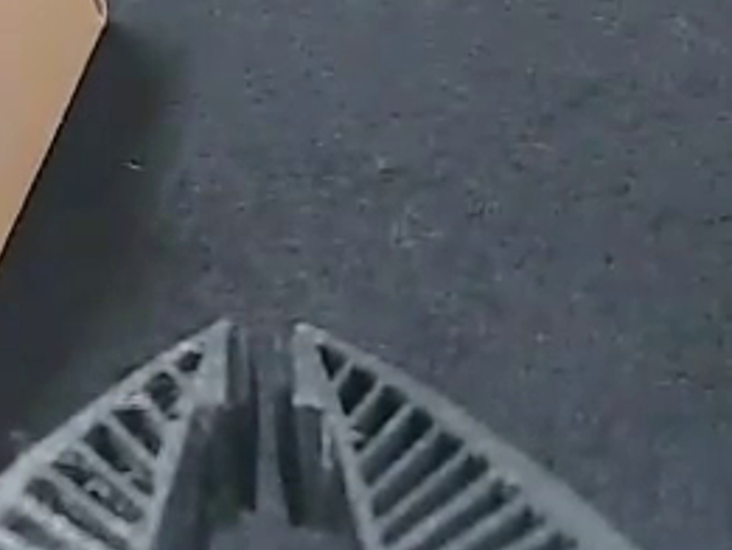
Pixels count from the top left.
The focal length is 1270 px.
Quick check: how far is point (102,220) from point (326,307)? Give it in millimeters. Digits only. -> 59
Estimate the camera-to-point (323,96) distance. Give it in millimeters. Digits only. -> 295
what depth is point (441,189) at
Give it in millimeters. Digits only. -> 274
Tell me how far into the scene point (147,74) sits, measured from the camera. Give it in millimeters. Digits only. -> 309
